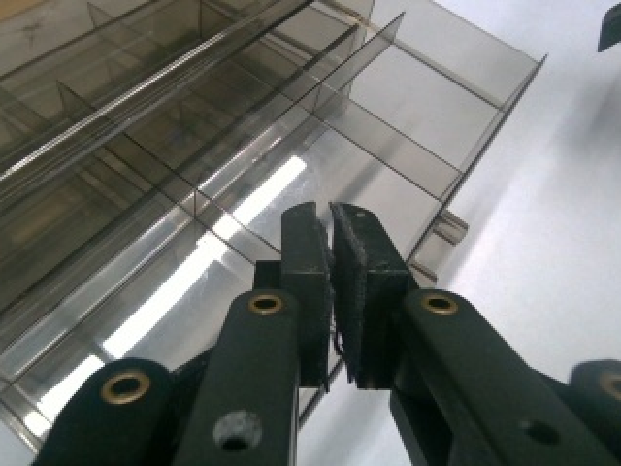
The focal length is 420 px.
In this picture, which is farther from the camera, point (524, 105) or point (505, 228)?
point (524, 105)

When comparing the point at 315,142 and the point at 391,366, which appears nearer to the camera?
the point at 391,366

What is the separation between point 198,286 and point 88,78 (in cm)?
14.5

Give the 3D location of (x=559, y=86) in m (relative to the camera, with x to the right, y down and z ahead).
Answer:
(0.193, -0.114, 0.338)

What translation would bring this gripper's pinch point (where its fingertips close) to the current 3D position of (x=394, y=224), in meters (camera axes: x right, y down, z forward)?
(0.045, -0.007, 0.131)

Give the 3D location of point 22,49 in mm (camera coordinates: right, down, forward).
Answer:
(-151, -96, 209)

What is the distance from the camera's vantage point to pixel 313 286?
0.264ft

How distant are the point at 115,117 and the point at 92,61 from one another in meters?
0.154

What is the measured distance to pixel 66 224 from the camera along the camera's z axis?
210 millimetres

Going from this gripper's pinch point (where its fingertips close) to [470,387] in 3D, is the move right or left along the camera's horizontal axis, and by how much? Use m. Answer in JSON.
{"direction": "right", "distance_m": 0.019}

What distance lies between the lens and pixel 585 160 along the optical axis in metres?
0.297

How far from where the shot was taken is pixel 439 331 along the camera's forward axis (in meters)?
0.067

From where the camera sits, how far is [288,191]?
24.1 cm

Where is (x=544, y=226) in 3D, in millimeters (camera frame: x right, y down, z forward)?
(139, -4, 260)

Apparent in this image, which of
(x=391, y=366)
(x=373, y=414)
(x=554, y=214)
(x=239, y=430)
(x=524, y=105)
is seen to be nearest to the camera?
(x=239, y=430)

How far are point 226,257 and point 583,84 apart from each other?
12.39 inches

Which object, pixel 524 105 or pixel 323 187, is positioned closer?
pixel 323 187

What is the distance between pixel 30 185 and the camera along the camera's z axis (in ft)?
0.344

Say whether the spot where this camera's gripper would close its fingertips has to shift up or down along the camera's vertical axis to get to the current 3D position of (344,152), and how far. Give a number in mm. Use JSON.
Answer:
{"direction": "up", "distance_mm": 52}

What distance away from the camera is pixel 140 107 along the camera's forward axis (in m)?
0.124

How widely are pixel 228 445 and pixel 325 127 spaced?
23.9 cm

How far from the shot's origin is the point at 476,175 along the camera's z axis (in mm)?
275

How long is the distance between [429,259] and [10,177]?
4.85 inches

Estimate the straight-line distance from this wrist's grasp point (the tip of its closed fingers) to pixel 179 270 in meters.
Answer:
0.116

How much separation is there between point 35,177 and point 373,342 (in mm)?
95

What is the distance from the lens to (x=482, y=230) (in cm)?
25.2

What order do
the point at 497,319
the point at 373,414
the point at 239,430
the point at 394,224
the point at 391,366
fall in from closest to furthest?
the point at 239,430, the point at 391,366, the point at 373,414, the point at 497,319, the point at 394,224
